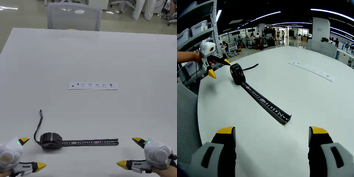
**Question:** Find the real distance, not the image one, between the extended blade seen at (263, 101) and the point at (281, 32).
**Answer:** The direct distance between the extended blade seen at (263, 101) and the point at (281, 32) works out to 6690 mm.

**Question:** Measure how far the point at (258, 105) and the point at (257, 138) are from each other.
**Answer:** The straight-line distance between the point at (258, 105) and the point at (257, 138) is 104 mm.

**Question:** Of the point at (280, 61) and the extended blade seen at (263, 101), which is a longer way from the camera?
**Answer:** In this photo, of the point at (280, 61) and the extended blade seen at (263, 101), the more distant one is the point at (280, 61).

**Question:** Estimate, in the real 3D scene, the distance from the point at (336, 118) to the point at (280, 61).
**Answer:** The straight-line distance between the point at (336, 118) and the point at (280, 61) is 456 mm.

